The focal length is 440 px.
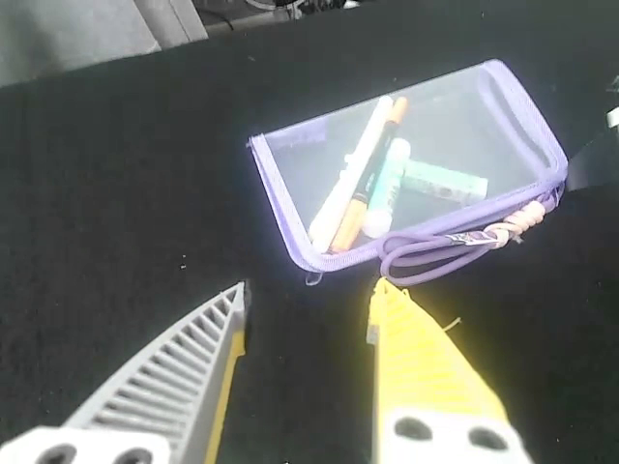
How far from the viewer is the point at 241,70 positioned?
398 mm

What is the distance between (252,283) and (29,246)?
16.5 centimetres

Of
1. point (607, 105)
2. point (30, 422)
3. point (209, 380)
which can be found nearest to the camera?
point (209, 380)

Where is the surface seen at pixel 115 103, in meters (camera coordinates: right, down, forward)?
(-0.159, -0.107, 0.386)

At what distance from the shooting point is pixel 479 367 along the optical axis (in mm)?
271

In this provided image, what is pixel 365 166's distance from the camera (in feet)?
1.088

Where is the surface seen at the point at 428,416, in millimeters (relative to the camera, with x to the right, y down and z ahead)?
(23, 33, 78)

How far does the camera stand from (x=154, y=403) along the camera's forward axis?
0.083 metres

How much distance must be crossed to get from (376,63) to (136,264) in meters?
0.266

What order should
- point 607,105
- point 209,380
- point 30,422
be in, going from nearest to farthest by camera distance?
point 209,380 → point 30,422 → point 607,105

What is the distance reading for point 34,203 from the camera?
33.7 cm

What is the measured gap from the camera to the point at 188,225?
12.66 inches

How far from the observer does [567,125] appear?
35.7 cm

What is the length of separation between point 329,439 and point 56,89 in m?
0.370

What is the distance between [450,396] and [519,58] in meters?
0.394

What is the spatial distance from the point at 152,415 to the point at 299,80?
351mm

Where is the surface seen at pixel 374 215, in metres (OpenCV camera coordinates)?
(0.054, -0.008, 0.311)

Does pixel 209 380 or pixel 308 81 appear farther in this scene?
pixel 308 81

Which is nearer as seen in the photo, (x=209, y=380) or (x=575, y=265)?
(x=209, y=380)

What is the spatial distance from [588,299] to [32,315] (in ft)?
1.206

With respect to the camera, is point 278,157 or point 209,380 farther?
point 278,157

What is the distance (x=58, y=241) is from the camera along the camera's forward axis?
1.048 feet

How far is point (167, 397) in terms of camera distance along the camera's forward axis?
0.279 feet
